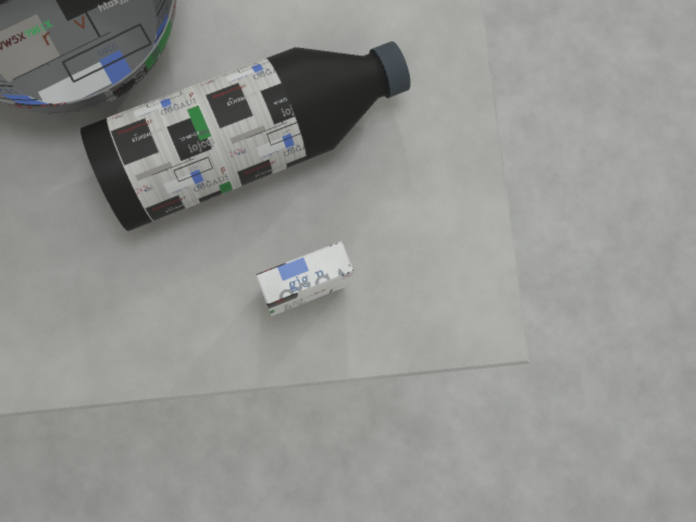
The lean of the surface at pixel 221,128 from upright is 77 deg.
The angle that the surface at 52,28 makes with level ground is 0 deg.
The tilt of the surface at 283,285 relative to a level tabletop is 0 deg.
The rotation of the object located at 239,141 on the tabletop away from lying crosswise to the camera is 24 deg.
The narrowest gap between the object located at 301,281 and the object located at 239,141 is 5.6cm.
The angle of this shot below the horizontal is 80 deg.
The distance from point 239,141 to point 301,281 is 8.5cm.
